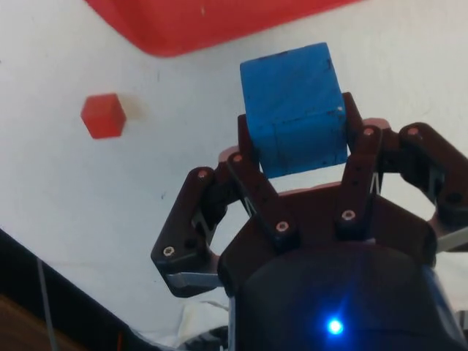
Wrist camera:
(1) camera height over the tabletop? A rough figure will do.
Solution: around 34 centimetres
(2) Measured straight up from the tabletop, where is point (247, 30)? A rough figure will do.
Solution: around 2 centimetres
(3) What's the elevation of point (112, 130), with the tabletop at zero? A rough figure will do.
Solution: around 3 centimetres
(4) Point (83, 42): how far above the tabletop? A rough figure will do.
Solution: around 0 centimetres
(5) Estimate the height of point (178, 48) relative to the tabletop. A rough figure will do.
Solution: around 2 centimetres
